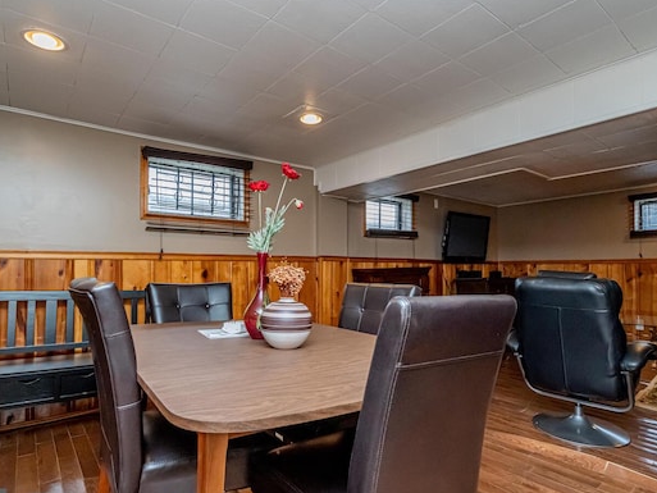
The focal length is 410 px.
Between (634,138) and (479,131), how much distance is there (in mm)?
969

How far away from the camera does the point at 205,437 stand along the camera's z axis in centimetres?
99

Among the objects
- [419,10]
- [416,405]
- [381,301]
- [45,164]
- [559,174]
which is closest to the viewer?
[416,405]

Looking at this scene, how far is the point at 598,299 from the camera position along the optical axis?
7.92 feet

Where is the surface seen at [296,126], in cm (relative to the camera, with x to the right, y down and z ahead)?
(-25, -96, 328)

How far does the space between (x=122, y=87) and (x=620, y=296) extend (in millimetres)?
3311

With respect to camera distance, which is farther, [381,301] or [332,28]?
[381,301]

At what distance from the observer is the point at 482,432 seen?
104 cm

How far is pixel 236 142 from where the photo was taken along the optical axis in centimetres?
372

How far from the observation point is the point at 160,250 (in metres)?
3.61

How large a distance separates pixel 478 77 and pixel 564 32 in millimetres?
521

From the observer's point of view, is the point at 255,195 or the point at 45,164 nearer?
the point at 45,164

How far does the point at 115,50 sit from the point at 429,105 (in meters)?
1.94

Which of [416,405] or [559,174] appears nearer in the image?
[416,405]

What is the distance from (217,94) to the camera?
106 inches

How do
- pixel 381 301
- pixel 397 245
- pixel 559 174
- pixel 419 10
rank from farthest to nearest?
pixel 397 245 → pixel 559 174 → pixel 381 301 → pixel 419 10

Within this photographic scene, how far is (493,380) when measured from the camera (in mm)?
1020

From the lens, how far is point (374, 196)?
4.68 metres

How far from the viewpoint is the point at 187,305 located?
2788mm

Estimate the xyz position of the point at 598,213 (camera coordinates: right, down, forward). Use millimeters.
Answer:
(4046, -498, 6195)

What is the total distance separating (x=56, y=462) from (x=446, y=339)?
254 cm

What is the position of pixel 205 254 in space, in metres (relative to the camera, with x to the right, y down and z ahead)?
(-1.14, 0.07, 3.84)

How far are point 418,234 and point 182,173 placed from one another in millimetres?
3362
